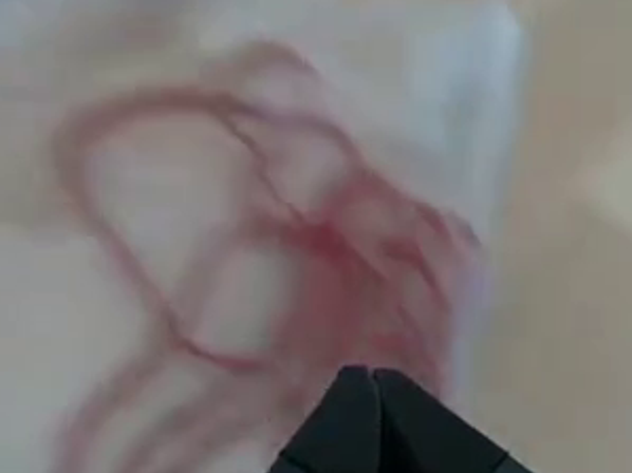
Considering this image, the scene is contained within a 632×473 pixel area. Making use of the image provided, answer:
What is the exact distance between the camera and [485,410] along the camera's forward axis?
0.138m

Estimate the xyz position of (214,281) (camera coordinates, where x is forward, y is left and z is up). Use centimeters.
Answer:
(14.9, 2.2, -1.0)

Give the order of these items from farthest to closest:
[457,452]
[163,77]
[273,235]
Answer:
[163,77] → [273,235] → [457,452]

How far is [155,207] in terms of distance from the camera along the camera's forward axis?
16.0cm

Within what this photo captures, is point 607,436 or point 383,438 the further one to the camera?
point 607,436

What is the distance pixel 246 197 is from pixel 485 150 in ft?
0.206

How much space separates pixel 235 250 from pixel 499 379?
0.064m

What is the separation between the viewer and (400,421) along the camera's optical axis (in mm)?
83

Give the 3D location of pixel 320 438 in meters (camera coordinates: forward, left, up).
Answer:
(0.077, 0.000, -0.023)

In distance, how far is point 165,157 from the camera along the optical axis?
169 mm

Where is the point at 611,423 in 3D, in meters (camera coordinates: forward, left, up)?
(0.139, -0.061, -0.039)

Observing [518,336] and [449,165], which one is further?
[449,165]

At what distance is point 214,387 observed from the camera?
0.446 ft

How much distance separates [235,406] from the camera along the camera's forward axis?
13.4 centimetres

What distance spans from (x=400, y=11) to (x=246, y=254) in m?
0.098

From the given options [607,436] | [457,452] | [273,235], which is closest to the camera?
[457,452]

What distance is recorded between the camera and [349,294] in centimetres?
15.1

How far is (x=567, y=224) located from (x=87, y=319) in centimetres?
11.4

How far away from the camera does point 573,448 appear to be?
13.5 centimetres

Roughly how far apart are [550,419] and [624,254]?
0.049 meters

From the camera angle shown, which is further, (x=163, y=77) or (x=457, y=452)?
(x=163, y=77)

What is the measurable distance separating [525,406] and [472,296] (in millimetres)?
27

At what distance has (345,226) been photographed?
161mm
